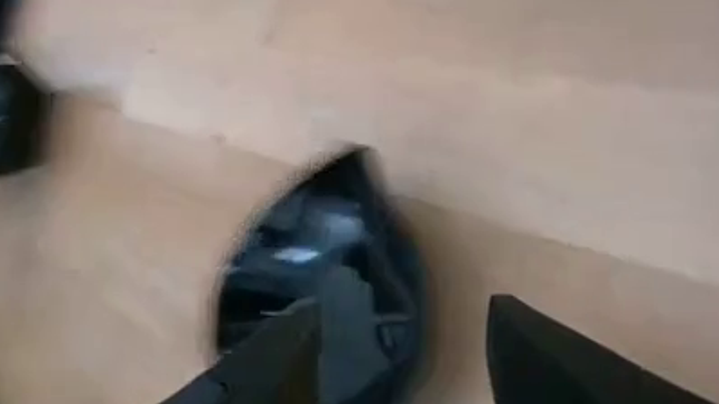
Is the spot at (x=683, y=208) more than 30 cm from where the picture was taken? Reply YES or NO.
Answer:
NO.
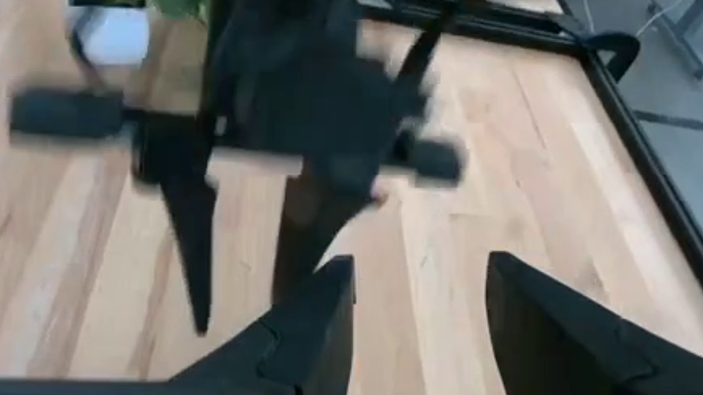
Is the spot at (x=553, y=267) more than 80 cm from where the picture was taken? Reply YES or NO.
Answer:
NO.
